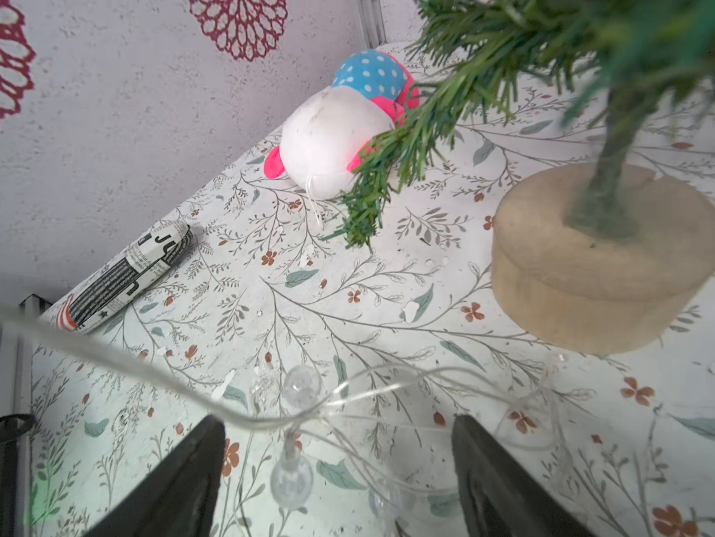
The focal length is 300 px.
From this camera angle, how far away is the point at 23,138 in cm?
34.1

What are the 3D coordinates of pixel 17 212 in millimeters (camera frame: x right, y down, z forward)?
(-446, -68, 362)

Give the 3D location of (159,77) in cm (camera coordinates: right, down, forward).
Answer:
(-28.9, -26.0, 41.3)

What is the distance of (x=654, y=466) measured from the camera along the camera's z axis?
0.142 metres

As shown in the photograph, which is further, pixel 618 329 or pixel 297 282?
pixel 297 282

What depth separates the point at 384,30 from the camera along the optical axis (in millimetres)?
617

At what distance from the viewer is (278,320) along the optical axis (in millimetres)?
249

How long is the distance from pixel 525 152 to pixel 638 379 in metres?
0.196

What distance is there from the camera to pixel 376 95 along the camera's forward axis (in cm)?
33.2

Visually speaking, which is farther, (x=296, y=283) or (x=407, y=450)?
(x=296, y=283)

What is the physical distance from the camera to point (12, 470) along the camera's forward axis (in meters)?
0.222

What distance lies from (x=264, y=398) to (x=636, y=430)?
0.679ft

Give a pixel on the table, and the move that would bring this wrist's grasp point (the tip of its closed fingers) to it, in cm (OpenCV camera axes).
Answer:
(331, 296), offset (-1.7, -2.7, 15.3)

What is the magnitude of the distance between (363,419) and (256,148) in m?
0.423

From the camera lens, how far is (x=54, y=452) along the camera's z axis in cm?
23.3

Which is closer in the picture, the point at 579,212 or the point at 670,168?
the point at 579,212

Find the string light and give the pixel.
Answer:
(300,385)

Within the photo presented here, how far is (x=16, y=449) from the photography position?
237mm
